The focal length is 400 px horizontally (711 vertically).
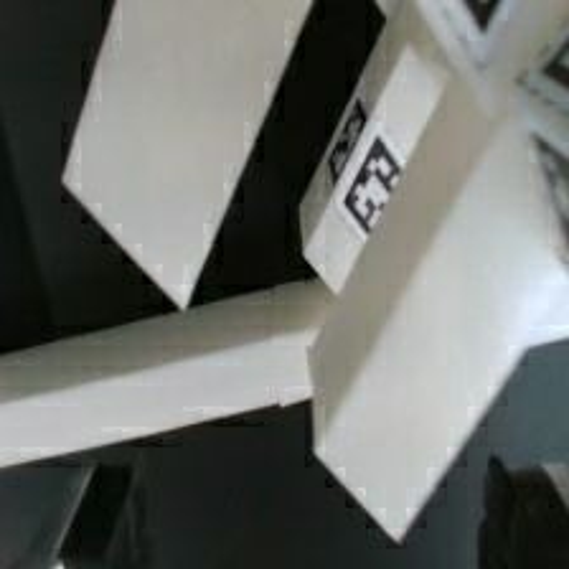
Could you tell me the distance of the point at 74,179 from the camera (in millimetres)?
87

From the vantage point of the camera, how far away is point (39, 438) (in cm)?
19.2

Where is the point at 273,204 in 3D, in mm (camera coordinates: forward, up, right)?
(196, 21, -8)

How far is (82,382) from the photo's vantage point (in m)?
0.19

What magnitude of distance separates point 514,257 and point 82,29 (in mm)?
174

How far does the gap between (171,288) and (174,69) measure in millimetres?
29

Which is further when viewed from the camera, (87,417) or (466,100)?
(87,417)

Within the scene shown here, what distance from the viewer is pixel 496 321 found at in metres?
0.09

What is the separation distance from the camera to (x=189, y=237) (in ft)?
0.30

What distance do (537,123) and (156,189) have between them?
76mm

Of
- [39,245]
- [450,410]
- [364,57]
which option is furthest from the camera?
[39,245]

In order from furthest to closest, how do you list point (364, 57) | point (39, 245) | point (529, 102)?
point (39, 245), point (364, 57), point (529, 102)

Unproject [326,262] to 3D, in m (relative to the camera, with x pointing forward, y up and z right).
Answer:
(0.169, 0.004, 0.016)

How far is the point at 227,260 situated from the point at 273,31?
0.13 metres

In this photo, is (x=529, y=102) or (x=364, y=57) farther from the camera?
(x=364, y=57)

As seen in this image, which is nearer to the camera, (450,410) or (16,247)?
(450,410)

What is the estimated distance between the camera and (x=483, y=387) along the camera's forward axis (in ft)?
0.32

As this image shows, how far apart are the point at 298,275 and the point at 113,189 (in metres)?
0.12

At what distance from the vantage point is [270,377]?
0.609ft

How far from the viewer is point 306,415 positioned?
0.23 meters

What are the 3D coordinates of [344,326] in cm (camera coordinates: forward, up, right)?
(11.1, -0.7, 1.5)

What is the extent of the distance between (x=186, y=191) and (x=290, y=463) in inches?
6.54

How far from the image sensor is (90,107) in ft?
0.27
